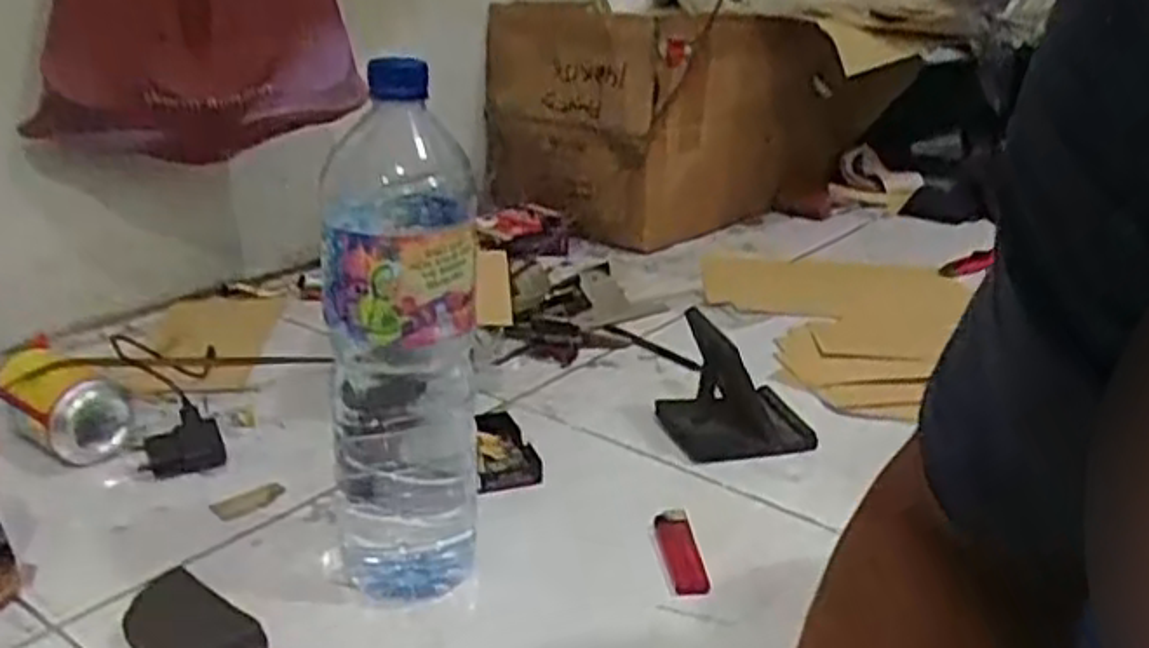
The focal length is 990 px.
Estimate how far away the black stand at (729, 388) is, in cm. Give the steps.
Opposite edges: (687, 309), (814, 449)
Actual size ≈ 15.5 cm
Apparent size = √((814 − 687)² + (449 − 309)²) = 189 px
Distance from the camera = focal length × actual size / apparent size = 990 × 15.5 / 189 = 81.2 cm
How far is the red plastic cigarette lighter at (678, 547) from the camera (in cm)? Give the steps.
Opposite edges: (666, 510), (694, 595)
Actual size ≈ 6.0 cm
Apparent size = √((694 − 666)² + (595 − 510)²) = 89 px
Distance from the camera = focal length × actual size / apparent size = 990 × 6.0 / 89 = 66.7 cm
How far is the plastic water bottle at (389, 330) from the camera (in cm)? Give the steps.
Opposite edges: (399, 57), (399, 599)
Actual size ≈ 31.7 cm
Apparent size = 599 − 57 = 542 px
Distance from the camera = focal length × actual size / apparent size = 990 × 31.7 / 542 = 57.9 cm
